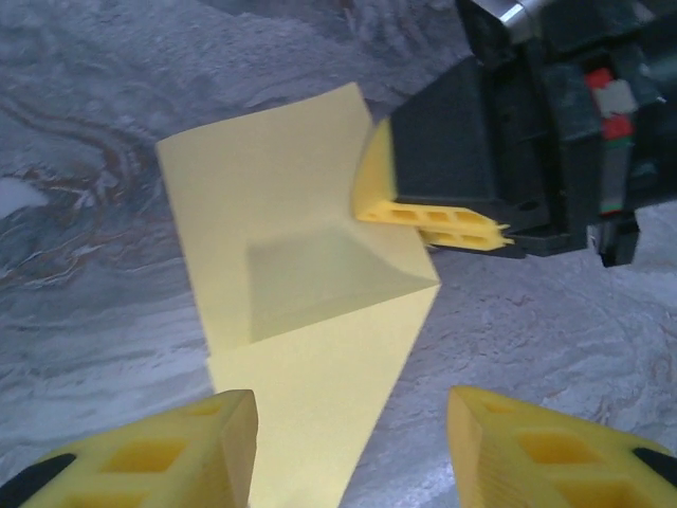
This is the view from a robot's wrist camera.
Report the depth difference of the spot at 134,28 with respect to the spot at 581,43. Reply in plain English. Relative to the spot at 581,43, the spot at 134,28 is further back by 106 mm.
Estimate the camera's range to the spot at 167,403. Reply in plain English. The spot at 167,403 is at a depth of 165 mm.
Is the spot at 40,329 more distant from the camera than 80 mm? yes
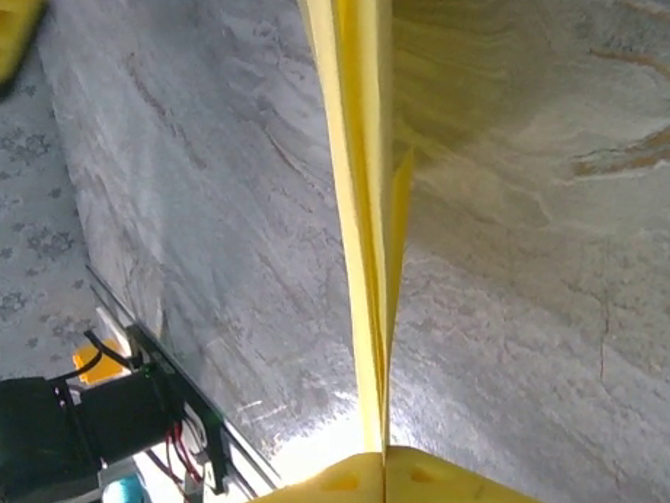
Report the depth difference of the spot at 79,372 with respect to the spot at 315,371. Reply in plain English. Relative to the spot at 315,371, the spot at 79,372 is further back by 226 mm.
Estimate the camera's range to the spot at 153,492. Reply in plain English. The spot at 153,492 is at a depth of 717 mm.
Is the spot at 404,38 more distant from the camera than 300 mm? no
